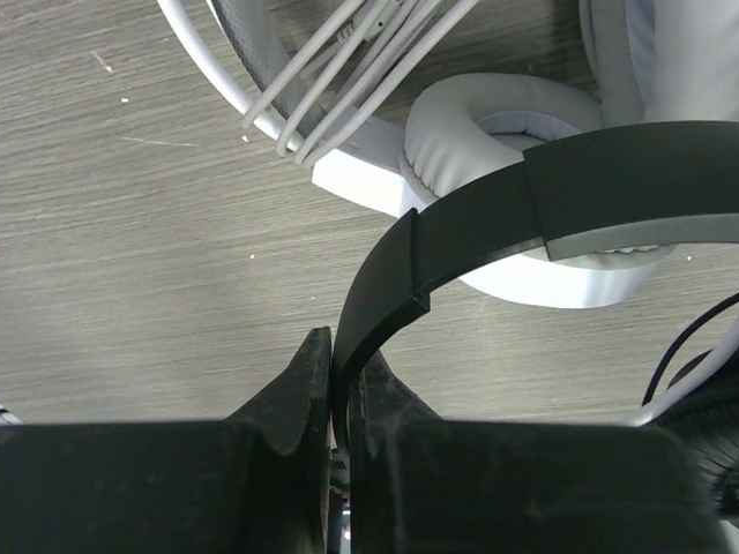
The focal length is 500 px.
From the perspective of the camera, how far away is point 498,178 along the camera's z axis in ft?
0.293

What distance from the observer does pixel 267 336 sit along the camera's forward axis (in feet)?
1.081

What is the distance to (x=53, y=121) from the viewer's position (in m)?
0.228

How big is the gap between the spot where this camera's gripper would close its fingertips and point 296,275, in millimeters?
148

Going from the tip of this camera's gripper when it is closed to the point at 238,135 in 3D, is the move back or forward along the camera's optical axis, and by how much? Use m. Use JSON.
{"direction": "forward", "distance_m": 0.083}

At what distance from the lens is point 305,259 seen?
28.3 cm

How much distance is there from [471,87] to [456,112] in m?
0.028

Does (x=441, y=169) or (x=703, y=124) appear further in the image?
(x=441, y=169)

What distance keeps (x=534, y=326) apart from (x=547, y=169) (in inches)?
9.72

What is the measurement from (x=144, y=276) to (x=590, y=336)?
10.98 inches

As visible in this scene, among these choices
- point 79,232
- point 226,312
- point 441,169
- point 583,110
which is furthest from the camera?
point 226,312

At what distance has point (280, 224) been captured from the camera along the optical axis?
267mm

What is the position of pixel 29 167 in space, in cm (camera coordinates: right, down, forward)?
(-17.4, -5.6, 24.5)

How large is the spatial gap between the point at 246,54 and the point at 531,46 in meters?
0.115

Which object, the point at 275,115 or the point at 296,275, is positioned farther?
the point at 296,275

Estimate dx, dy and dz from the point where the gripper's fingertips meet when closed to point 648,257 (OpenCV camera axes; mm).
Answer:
(92, -24, 2)

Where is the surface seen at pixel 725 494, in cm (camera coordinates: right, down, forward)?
(10.3, 6.3, 14.8)

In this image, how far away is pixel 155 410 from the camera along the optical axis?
0.396 metres

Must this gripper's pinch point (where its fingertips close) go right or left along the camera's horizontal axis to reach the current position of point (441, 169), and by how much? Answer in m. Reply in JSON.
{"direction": "right", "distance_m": 0.031}

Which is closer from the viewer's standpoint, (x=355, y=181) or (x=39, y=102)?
(x=355, y=181)

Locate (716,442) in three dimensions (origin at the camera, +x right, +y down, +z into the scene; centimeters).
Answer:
(9.6, 4.6, 14.2)

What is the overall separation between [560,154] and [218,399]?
35.2 cm

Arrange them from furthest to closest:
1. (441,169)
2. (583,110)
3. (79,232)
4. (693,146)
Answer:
(79,232), (583,110), (441,169), (693,146)

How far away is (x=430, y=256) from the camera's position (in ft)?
0.292

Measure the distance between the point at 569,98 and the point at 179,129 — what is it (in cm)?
17.2

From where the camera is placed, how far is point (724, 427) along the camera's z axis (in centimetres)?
14.0

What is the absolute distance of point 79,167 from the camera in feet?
0.805
